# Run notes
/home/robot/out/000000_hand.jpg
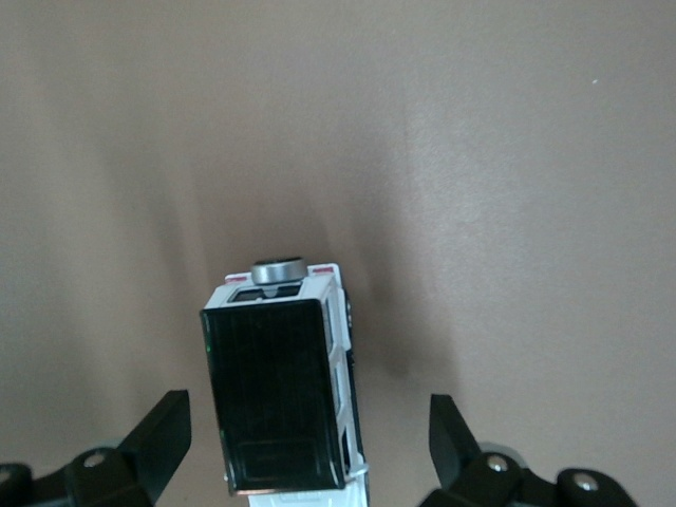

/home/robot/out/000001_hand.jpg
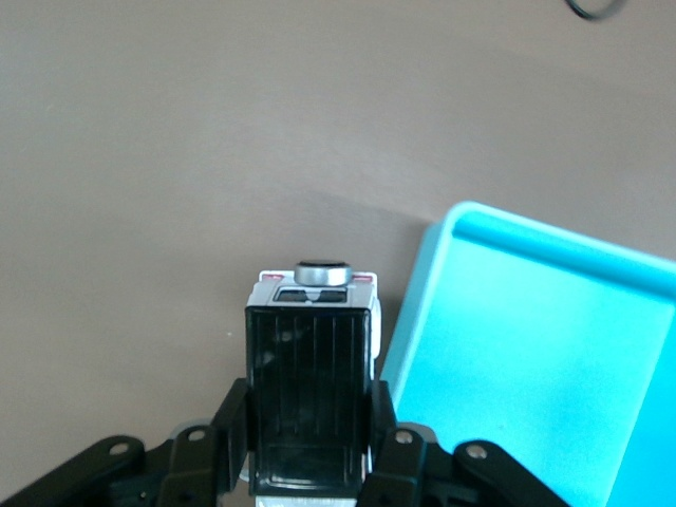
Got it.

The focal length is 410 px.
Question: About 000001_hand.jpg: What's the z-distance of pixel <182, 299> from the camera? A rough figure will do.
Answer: Depth: 34 cm.

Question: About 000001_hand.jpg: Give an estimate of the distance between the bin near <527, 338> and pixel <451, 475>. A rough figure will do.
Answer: Around 27 cm, point to point.

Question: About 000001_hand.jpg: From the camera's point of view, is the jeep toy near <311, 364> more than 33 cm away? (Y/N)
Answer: N.

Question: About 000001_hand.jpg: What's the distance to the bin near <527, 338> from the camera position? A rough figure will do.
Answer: Approximately 34 cm.

